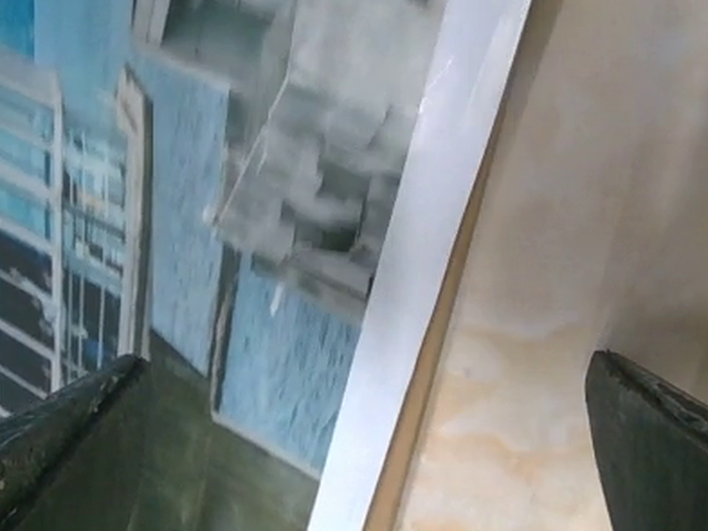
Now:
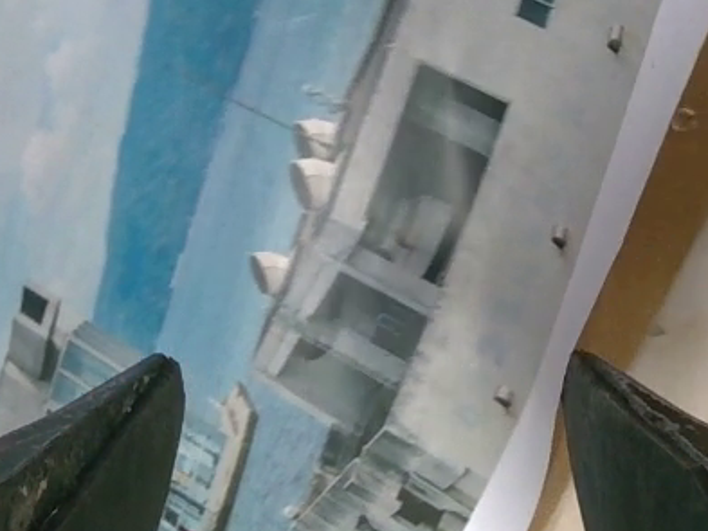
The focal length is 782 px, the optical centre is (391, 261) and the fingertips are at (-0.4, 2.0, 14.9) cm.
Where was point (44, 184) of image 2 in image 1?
out of view
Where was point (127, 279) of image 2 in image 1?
out of view
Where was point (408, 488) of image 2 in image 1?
[326, 156]
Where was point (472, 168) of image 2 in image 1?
out of view
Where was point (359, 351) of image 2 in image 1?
out of view
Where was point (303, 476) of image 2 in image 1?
[213, 165]
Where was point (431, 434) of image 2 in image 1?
[339, 73]
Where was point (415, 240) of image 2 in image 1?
out of view
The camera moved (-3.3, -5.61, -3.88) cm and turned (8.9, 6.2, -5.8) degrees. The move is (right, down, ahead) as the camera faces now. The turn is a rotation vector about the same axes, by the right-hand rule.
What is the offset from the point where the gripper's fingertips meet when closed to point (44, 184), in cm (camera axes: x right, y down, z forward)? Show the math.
Same point in image 1: out of view, so can't triangulate
Depth by eye ≈ 21.7 cm
Right of the camera = (x − centre x) × depth ÷ focal length = (44 − 391) × 21.7 ÷ 782 = -9.6 cm
Down from the camera = (y − centre y) × depth ÷ focal length = (184 − 261) × 21.7 ÷ 782 = -2.1 cm
From the fingertips = (right, down, depth) − fingertips = (-9.6, -2.1, 21.7) − (-0.4, 2.0, 14.9) = (-9.2, -4.1, 6.8) cm
Would the fingertips close on that exact spot? no
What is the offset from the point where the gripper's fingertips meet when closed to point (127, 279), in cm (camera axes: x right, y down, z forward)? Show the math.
Same point in image 1: out of view, so can't triangulate
Depth by eye ≈ 21.3 cm
Right of the camera = (x − centre x) × depth ÷ focal length = (127 − 391) × 21.3 ÷ 782 = -7.2 cm
Down from the camera = (y − centre y) × depth ÷ focal length = (279 − 261) × 21.3 ÷ 782 = 0.5 cm
From the fingertips = (right, down, depth) − fingertips = (-7.2, 0.5, 21.3) − (-0.4, 2.0, 14.9) = (-6.8, -1.5, 6.4) cm
Would the fingertips close on that exact spot? no
